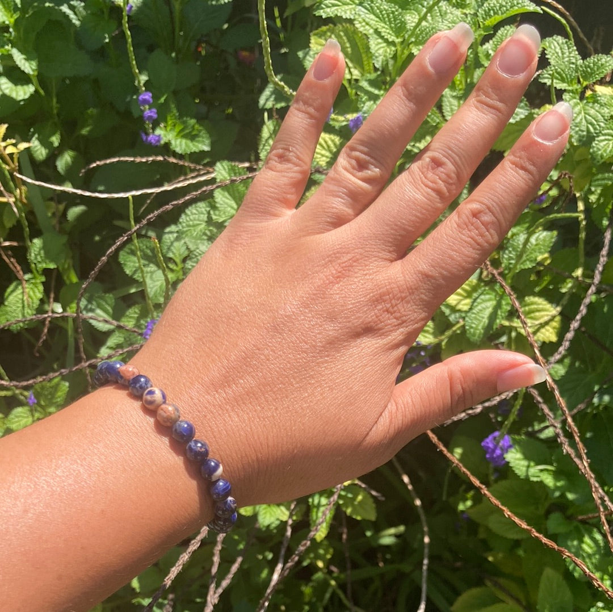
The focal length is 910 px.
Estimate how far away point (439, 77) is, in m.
0.31
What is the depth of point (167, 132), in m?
0.40
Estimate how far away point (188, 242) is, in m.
0.39
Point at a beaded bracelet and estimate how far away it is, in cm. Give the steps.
Location: (178, 434)
Edge pixels: (117, 361), (236, 518)
Span in the image = √((236 - 117)² + (518 - 361)²) = 197 px
Physical span ≈ 6.2 cm
Distance = focal length × physical span / span in the image = 910 × 6.2 / 197 = 28.6 cm
